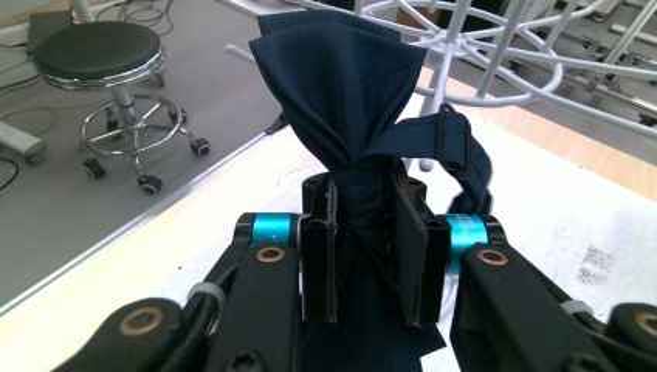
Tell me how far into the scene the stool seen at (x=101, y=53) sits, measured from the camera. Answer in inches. approximately 34.8 inches
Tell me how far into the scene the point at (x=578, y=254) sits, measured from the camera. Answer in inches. approximately 12.9 inches
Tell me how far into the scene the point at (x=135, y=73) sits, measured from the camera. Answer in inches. approximately 34.7 inches
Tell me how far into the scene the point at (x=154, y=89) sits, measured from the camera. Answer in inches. approximately 58.8 inches
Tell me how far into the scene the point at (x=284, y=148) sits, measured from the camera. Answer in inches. approximately 16.6 inches
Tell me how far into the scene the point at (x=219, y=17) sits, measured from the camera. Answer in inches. approximately 78.8 inches
